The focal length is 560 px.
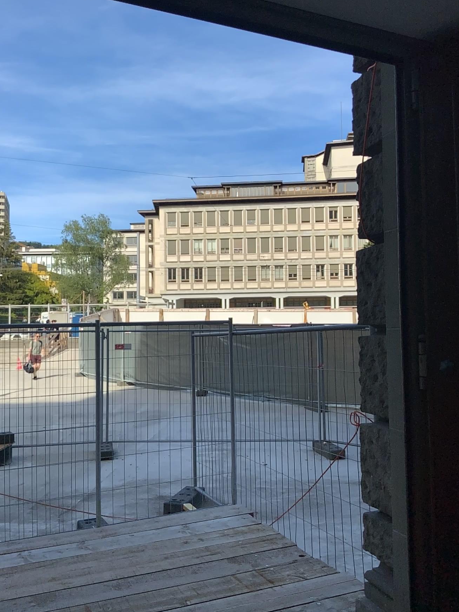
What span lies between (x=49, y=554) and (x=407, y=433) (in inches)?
120

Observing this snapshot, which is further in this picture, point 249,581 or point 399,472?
point 249,581

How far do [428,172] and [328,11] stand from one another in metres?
0.77

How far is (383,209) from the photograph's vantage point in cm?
280

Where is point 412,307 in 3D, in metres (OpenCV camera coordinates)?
(0.79, 0.00, 2.41)

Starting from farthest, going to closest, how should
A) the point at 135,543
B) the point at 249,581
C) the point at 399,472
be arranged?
the point at 135,543 → the point at 249,581 → the point at 399,472

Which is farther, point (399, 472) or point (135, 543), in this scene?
point (135, 543)

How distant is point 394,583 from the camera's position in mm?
2510

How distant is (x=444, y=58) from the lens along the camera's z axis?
2.33 m

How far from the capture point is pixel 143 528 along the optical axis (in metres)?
4.87

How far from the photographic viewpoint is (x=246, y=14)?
220 centimetres

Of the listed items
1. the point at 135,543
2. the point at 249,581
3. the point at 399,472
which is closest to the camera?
the point at 399,472

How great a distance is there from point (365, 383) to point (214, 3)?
83.8 inches

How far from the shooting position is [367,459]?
3204 millimetres

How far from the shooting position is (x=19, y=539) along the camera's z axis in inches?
180

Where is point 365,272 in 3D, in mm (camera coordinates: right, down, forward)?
(778, -192, 3211)

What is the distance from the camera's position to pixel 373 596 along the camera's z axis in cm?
312

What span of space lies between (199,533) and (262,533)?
519 millimetres

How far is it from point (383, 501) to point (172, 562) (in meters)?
1.73

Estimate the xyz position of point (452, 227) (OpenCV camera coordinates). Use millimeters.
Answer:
(900, -316, 2256)

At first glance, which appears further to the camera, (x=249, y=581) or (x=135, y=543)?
(x=135, y=543)

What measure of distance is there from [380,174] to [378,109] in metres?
0.35

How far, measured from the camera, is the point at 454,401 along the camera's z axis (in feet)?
7.41
